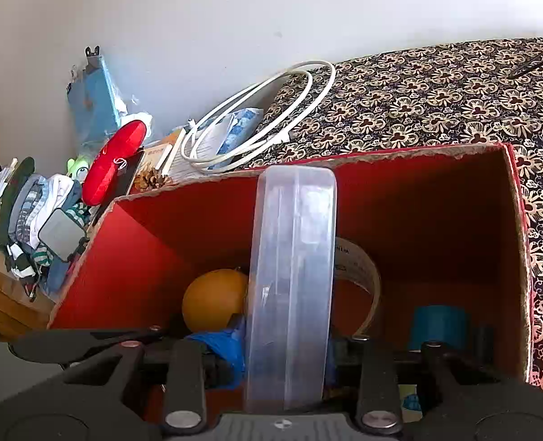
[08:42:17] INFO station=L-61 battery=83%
Input: At what distance from the camera does the floral-patterned cloth @ (486, 95) appear (cm)?
Output: It's 30.5 centimeters away.
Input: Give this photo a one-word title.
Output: Gripping
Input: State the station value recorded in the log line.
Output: The station recorded is L-61.
Input: Tell me the distance between the camera and the surface at (418, 437). (Unit: cm)
Output: It's 4.6 centimeters away.
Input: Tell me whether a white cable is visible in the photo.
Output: Yes, it is.
Input: What distance is there between the surface at (339, 23) and the floral-patterned cloth @ (486, 95) (cm)?
Output: It comes to 26.8 centimeters.
Input: Guess how far the red cardboard box @ (456, 215) is from the lens. (Unit: cm)
Output: Maybe 15.8 centimeters.
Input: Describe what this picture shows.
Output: A black gripper holds a tall translucent plastic container over an open red box with a few other objects inside, next to a patterned cloth and some household clutter.
